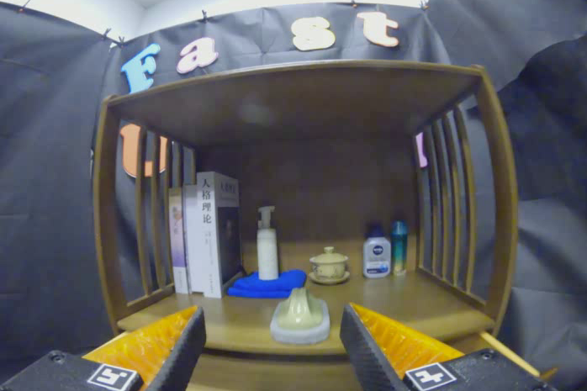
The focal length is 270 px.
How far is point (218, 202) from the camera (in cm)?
48.7
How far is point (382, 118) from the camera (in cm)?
45.3
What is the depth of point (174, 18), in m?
1.156
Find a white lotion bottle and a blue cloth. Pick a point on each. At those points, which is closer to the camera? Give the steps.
White lotion bottle: pixel (267, 234), depth: about 57.2 cm
Blue cloth: pixel (252, 288), depth: about 47.8 cm
Comparison: 47.8 < 57.2
Answer: blue cloth
